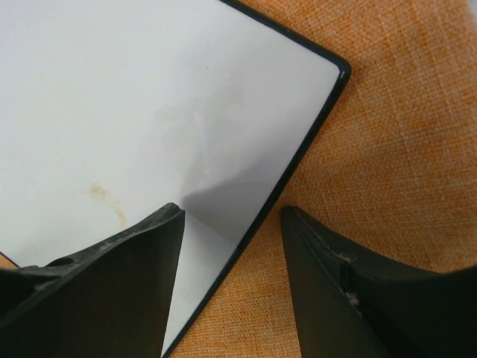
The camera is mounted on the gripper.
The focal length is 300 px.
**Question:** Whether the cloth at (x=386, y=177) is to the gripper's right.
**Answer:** yep

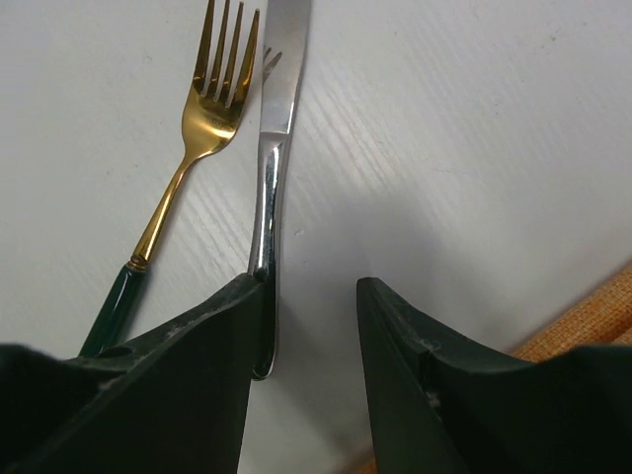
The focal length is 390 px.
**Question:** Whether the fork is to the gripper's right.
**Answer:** nope

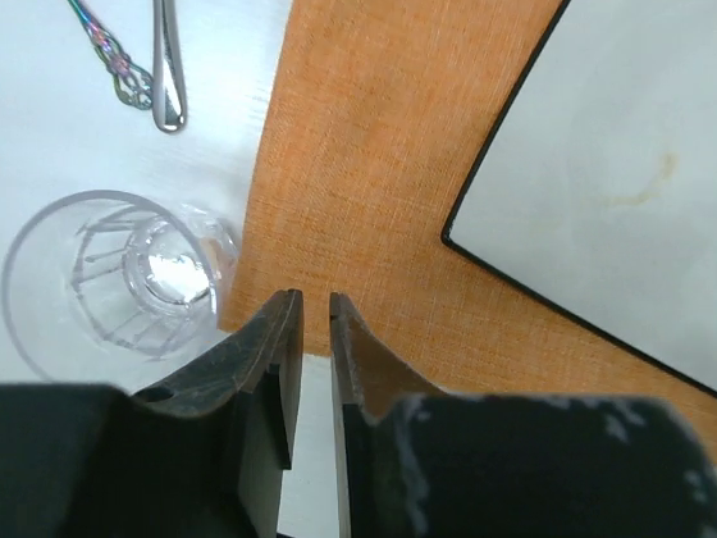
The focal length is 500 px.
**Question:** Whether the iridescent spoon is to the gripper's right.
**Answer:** nope

